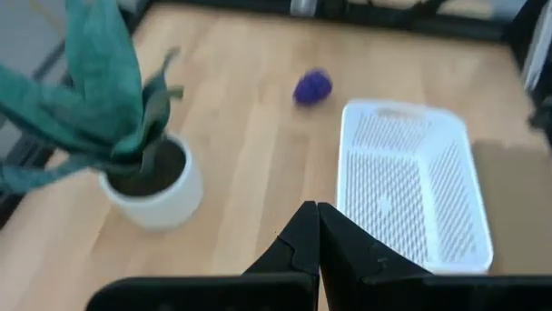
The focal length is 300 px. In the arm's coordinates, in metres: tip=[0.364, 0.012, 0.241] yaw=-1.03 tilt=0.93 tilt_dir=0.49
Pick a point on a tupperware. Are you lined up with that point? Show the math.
Tupperware: pixel (413, 183)
Going straight down, the gripper lands at: (288, 309)
Offset right in the picture ≈ 0.170 m
Offset up in the picture ≈ 0.157 m
Picture right, in the arm's axes = (cos(yaw), sin(yaw)) = (cos(-1.03), sin(-1.03)) = (0.515, -0.857)
Picture up, in the arm's axes = (-sin(yaw), cos(yaw)) = (0.857, 0.515)
Move = offset right · picture right + offset up · picture up = 0.170 · (0.515, -0.857) + 0.157 · (0.857, 0.515) = (0.222, -0.065) m
New position = tip + move = (0.364, 0.012) + (0.222, -0.065) = (0.586, -0.053) m
Distance to move = √(0.222² + (-0.065)²) = 0.231 m
Lined up (within 0.02 m)? 0.231 ≥ 0.02, so no
